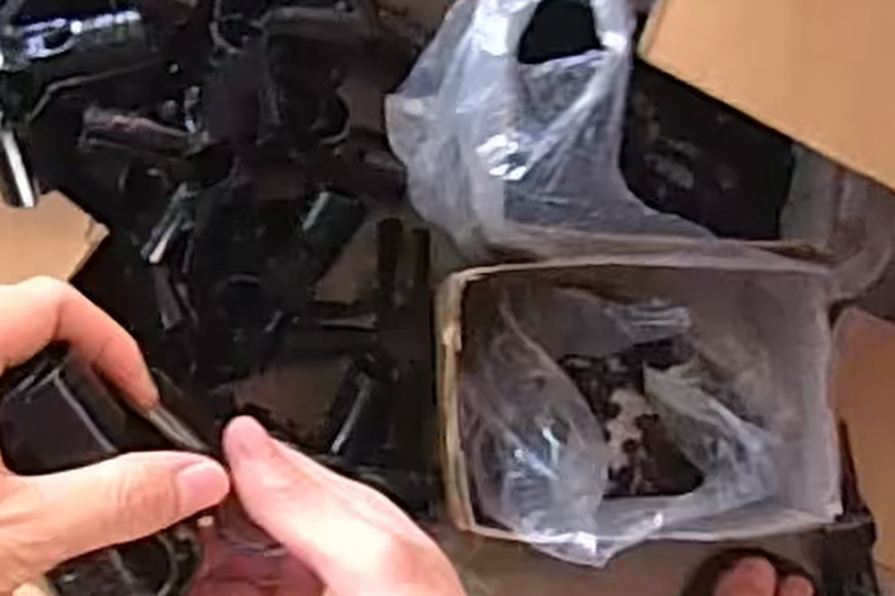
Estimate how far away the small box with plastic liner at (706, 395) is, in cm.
65.8
